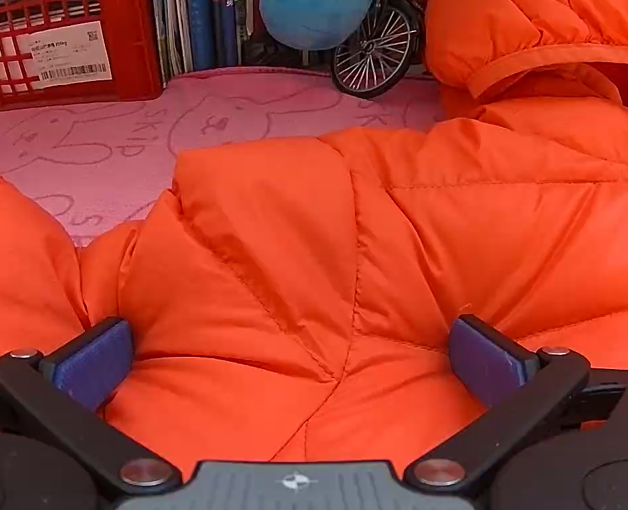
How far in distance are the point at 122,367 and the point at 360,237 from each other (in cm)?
7.6

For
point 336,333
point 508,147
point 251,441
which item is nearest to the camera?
point 251,441

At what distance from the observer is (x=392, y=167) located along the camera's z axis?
166 mm

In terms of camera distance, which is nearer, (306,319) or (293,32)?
(306,319)

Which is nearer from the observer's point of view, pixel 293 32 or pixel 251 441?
pixel 251 441

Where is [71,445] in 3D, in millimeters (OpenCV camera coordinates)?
(-36, 30, 65)

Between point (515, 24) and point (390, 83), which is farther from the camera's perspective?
point (390, 83)

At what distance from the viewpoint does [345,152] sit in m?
0.172

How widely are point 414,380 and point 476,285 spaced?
36 millimetres

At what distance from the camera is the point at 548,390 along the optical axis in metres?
0.082

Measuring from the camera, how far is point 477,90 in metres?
0.206

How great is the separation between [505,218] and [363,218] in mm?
45

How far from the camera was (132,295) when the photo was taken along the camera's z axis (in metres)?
0.127

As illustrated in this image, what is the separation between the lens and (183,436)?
0.330 feet

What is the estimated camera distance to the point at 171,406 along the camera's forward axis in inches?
4.19

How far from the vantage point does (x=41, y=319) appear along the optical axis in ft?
0.396

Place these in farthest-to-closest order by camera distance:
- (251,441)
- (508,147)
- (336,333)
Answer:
(508,147) → (336,333) → (251,441)

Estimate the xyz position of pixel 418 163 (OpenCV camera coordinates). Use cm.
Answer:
(3.6, -3.1, 16.7)

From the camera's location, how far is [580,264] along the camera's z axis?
0.134 m

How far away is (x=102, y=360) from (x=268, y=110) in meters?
0.201

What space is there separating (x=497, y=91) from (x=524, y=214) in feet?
0.284

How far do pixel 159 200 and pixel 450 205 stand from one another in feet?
0.295

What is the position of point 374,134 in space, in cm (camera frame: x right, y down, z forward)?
(2.3, -4.5, 18.2)
